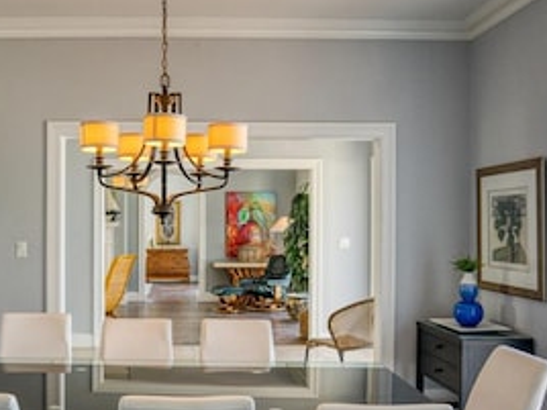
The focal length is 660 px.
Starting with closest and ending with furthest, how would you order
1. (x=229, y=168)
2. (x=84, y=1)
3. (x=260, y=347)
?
(x=229, y=168) < (x=260, y=347) < (x=84, y=1)

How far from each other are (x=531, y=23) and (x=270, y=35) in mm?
1631

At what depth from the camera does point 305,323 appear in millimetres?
8054

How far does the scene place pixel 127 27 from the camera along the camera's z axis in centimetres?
456

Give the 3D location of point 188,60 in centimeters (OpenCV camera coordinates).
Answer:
(-62, -104, 468)

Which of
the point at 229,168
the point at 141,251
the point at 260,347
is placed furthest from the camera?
the point at 141,251

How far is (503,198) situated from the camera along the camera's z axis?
14.8 feet

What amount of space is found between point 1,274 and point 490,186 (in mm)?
3436

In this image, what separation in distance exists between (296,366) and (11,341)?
152 centimetres

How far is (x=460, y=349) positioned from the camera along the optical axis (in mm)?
4042

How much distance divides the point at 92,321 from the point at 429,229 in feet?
8.74

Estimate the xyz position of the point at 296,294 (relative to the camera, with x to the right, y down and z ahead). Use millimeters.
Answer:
(317, 1413, 10425)

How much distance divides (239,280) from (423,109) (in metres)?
7.29

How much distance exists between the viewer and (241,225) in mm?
12306

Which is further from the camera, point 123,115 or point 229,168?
point 123,115

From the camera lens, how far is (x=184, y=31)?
182 inches

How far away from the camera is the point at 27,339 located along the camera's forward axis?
3350 mm

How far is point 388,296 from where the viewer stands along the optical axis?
485 centimetres

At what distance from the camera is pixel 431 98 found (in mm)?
4967

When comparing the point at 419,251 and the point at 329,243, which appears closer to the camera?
the point at 419,251

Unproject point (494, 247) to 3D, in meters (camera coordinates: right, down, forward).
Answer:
(1.42, 0.29, 4.60)

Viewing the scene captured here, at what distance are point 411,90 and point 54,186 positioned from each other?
8.72ft

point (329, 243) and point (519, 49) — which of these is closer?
point (519, 49)
